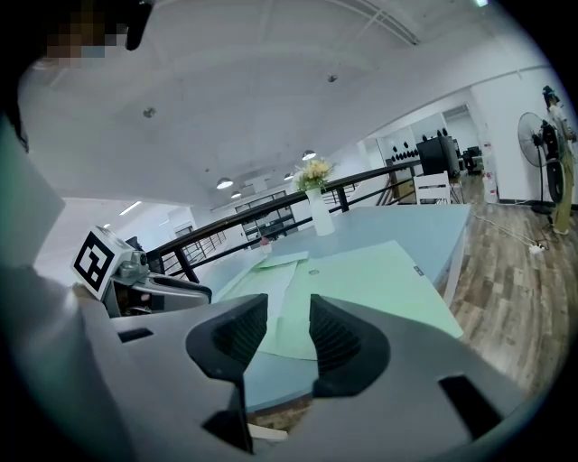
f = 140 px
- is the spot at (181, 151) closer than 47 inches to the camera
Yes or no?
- No.
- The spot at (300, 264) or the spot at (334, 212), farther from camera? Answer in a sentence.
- The spot at (334, 212) lies farther out.
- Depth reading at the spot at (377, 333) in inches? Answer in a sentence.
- It's 1.8 inches away.
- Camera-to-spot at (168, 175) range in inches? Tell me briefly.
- Approximately 111.6 inches.
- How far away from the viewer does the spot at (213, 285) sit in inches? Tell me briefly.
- 19.9 inches, roughly.
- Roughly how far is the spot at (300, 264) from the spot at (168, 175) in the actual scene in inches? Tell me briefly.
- Estimated: 171.9 inches.
